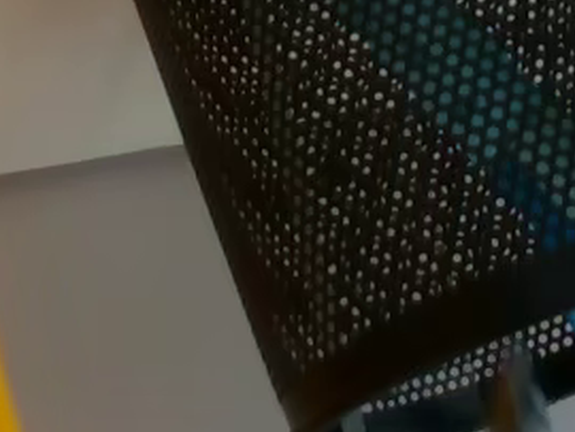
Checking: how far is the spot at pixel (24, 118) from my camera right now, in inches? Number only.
11.3
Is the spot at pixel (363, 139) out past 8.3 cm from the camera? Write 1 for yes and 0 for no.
1
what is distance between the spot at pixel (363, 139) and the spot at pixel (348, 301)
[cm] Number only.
2.4
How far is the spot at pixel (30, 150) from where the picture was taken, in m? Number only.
0.303
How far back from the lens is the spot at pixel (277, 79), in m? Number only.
0.195
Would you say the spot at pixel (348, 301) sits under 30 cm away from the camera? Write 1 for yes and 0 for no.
1
